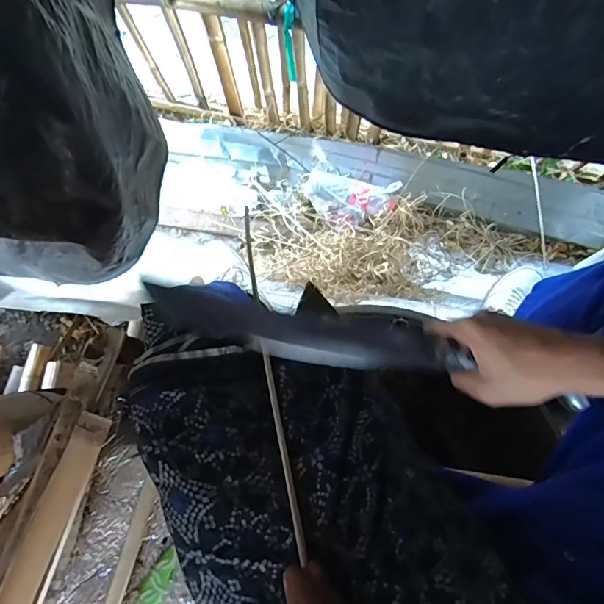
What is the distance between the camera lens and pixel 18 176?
523 millimetres

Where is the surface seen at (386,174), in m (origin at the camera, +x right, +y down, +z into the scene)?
(0.217, -0.326, 1.081)

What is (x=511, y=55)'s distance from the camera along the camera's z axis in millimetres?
486

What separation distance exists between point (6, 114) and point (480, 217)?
3.282 feet

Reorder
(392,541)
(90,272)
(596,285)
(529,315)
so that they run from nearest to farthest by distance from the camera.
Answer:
(392,541) → (596,285) → (529,315) → (90,272)

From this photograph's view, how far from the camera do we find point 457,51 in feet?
1.581

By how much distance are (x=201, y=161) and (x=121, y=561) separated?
960 millimetres

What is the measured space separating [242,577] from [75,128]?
0.499 m

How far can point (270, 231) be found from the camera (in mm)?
1079

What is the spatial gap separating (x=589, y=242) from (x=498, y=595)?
1012mm

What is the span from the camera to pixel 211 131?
3.494 feet

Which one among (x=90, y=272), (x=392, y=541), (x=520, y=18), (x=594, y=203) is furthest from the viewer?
(x=594, y=203)

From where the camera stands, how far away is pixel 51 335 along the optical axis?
1.086 metres

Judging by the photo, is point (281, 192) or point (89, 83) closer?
point (89, 83)

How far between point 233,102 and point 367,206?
484mm

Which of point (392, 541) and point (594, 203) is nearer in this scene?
point (392, 541)

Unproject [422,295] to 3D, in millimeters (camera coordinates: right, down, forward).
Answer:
(288, -15, 1012)

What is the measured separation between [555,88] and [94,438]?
2.178 ft

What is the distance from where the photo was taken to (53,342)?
108.5 cm

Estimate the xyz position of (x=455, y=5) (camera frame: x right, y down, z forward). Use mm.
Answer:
(158, -305, 434)

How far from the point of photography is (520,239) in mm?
1079

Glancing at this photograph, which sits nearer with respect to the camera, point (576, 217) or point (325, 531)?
point (325, 531)

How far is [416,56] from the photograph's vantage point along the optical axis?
49.9 centimetres
